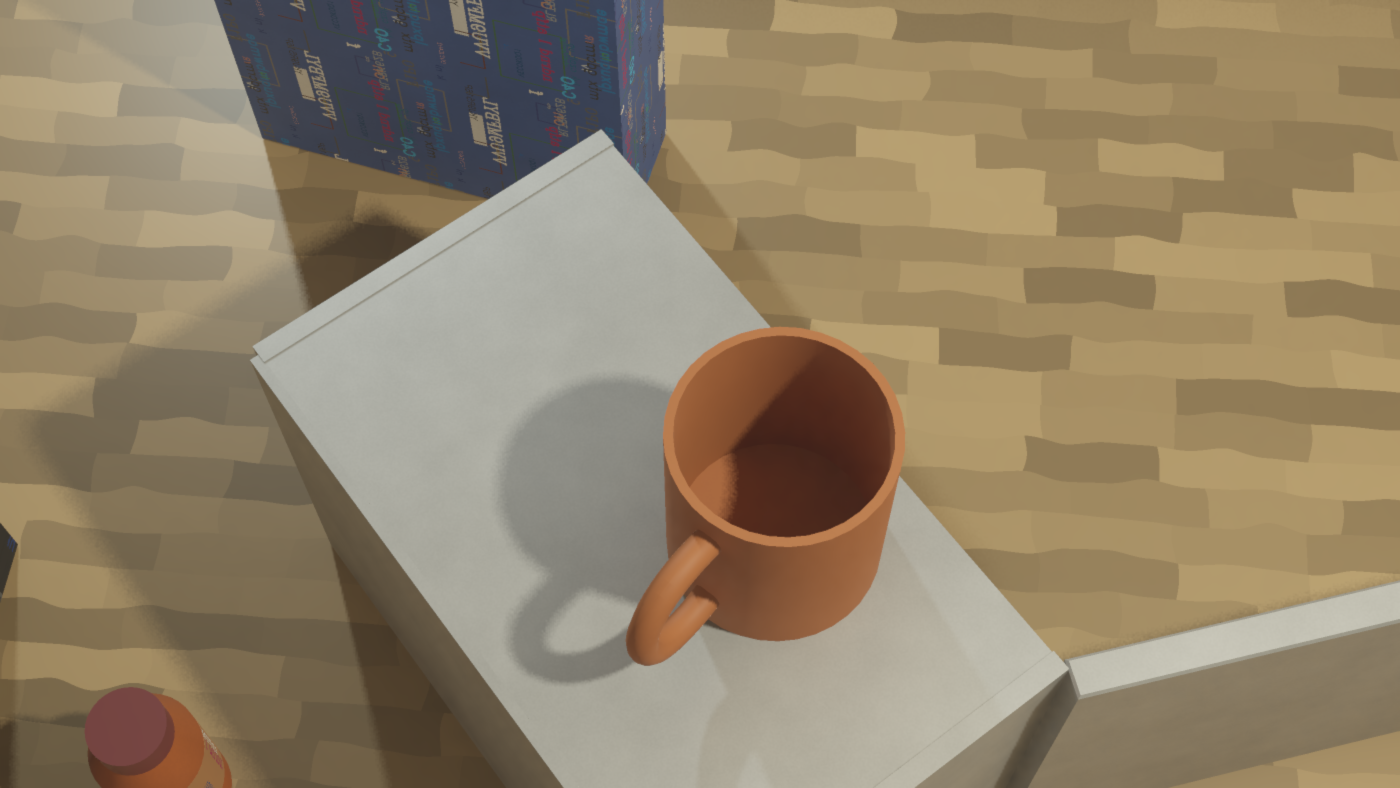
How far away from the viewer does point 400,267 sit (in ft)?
2.377

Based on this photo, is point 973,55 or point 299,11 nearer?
point 299,11

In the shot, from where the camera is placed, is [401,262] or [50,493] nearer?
[401,262]

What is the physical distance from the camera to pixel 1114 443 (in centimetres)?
88.8

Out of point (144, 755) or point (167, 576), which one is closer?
point (144, 755)

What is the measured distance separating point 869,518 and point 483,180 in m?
0.390

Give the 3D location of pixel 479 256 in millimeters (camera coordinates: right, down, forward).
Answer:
(-80, -50, 727)

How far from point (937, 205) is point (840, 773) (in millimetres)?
370

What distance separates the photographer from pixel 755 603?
634mm

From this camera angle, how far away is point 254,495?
87.6 cm

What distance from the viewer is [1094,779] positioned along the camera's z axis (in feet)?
2.528

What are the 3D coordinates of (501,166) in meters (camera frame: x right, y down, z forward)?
(-0.090, -0.103, 0.911)

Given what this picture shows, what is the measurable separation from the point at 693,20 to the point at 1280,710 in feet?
1.457

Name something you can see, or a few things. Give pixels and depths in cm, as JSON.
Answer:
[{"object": "mug", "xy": [774, 473], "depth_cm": 68.6}]

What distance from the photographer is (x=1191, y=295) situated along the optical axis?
921 mm

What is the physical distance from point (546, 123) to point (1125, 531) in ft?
1.003

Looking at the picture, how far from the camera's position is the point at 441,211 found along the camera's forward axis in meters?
0.940

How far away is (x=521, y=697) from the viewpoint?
65.5cm
